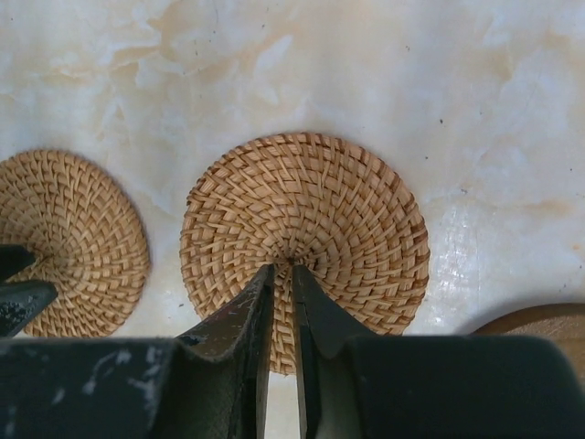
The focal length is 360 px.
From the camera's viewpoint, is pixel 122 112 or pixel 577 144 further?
pixel 122 112

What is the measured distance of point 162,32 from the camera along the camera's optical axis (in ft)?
0.478

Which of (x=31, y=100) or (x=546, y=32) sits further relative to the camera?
(x=31, y=100)

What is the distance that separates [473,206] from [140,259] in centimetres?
14.5

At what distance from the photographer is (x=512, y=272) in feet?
0.458

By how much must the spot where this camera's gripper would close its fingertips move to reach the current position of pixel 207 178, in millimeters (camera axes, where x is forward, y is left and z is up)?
(1, 32, 38)

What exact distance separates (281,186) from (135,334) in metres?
0.105

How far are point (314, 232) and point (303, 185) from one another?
2.0 centimetres

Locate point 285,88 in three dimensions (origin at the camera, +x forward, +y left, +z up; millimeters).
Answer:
(141, 3, 53)

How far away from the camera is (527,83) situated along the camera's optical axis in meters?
0.127

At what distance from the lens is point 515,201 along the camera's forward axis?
135mm

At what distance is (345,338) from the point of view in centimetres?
7.5

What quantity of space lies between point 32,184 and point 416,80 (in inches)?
6.86

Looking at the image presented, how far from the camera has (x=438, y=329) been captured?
14.9 cm

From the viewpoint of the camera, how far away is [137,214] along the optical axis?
0.162 m

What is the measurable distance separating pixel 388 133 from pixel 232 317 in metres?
0.092

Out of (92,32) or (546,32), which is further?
(92,32)

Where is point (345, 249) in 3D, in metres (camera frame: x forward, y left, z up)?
(0.144, -0.022, -0.011)

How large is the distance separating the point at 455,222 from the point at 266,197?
7.6 centimetres

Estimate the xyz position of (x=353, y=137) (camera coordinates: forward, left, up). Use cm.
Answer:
(14.1, -2.4, 3.3)

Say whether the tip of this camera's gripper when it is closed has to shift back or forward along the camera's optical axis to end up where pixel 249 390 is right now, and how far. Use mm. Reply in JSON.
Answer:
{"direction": "back", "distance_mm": 81}

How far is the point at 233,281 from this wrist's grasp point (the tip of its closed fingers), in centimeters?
2.3

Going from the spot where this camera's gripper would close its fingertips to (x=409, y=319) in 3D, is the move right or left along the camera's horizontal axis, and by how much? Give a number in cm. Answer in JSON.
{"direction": "right", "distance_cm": 5.2}

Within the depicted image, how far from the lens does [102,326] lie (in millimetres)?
173

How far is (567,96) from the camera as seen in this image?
12.6cm
